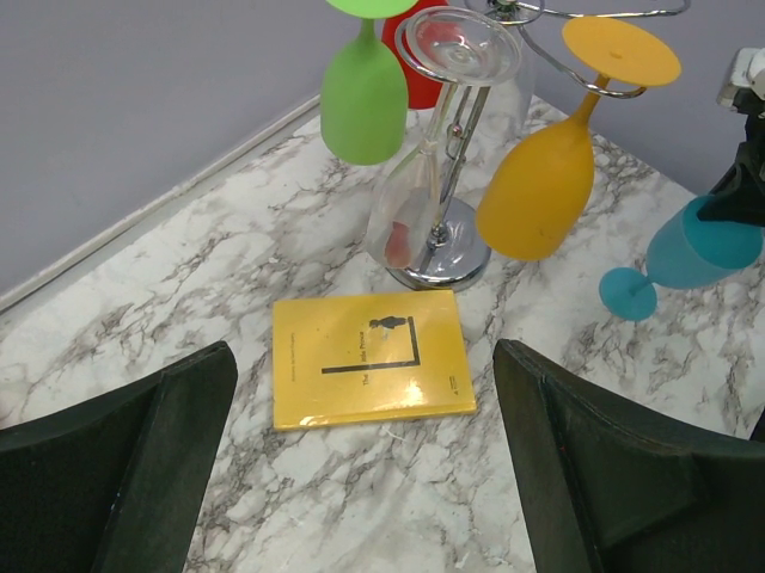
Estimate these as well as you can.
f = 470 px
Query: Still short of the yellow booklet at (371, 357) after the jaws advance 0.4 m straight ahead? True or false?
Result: false
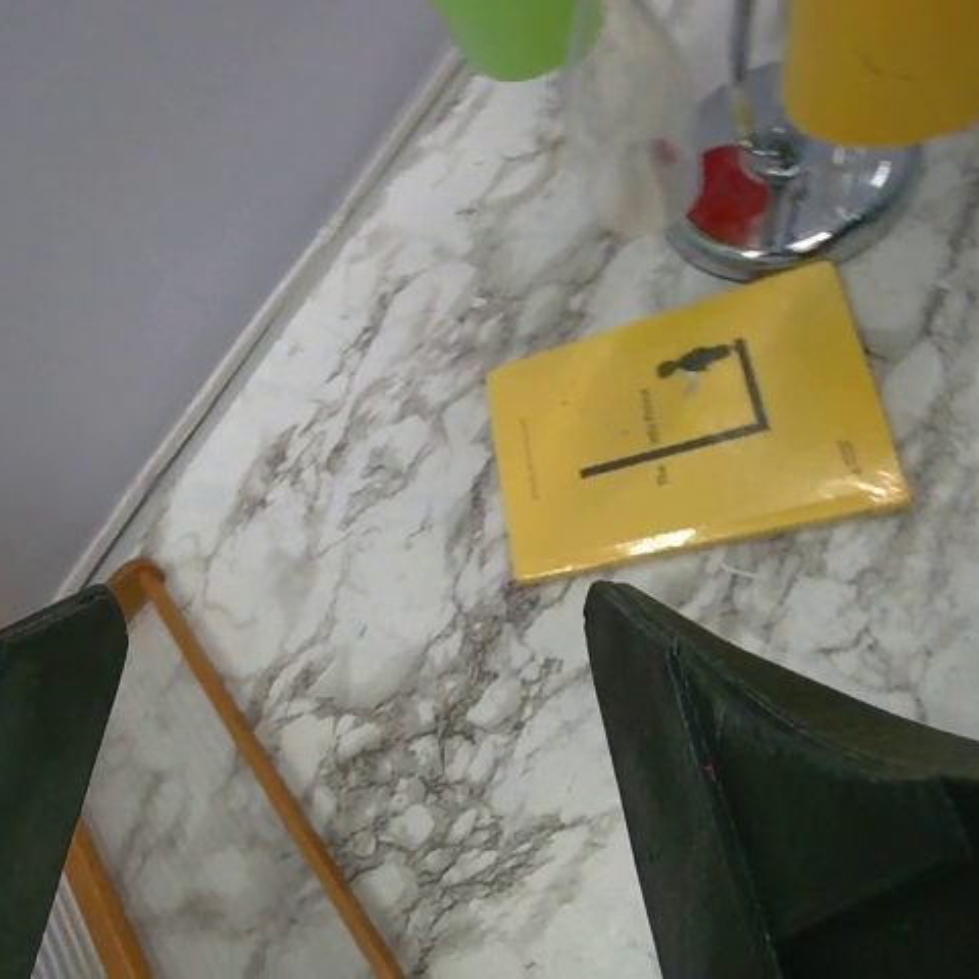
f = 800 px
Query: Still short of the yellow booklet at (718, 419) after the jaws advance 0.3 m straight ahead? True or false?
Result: false
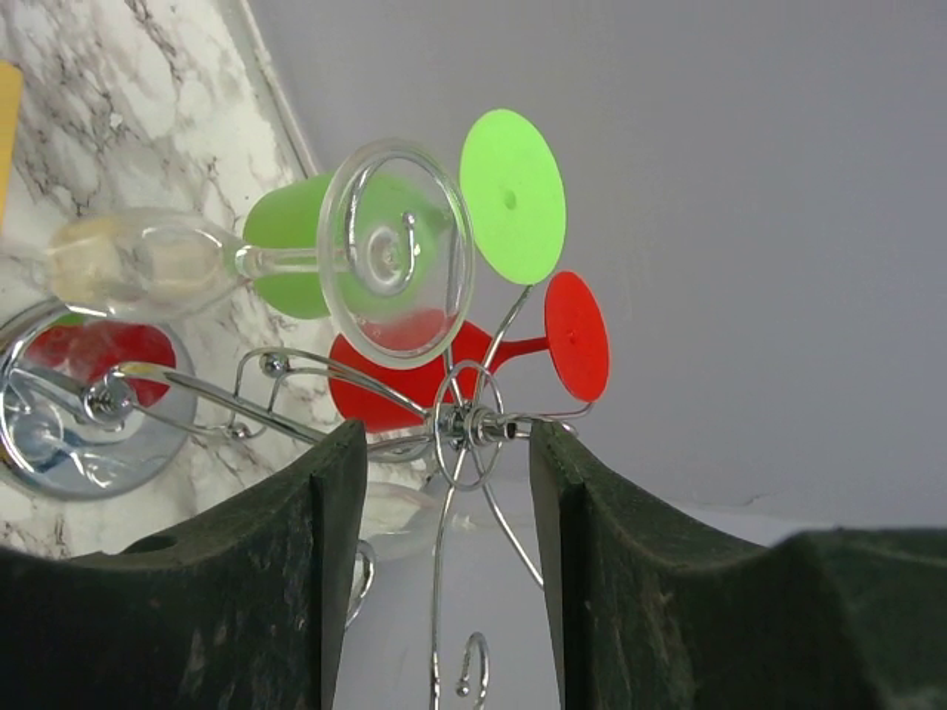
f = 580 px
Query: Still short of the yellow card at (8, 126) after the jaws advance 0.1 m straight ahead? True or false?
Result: true
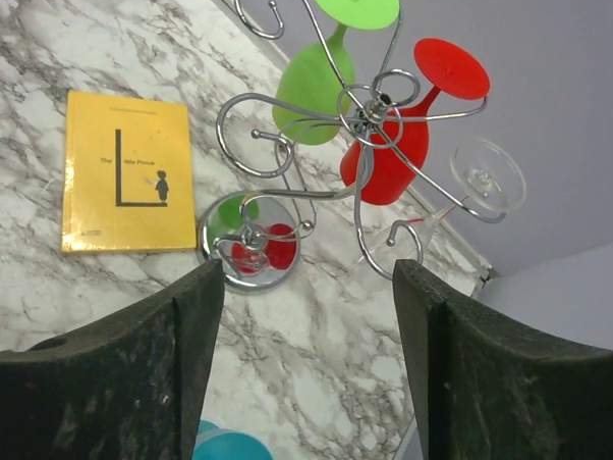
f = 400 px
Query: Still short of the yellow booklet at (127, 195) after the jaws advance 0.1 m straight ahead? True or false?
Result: true
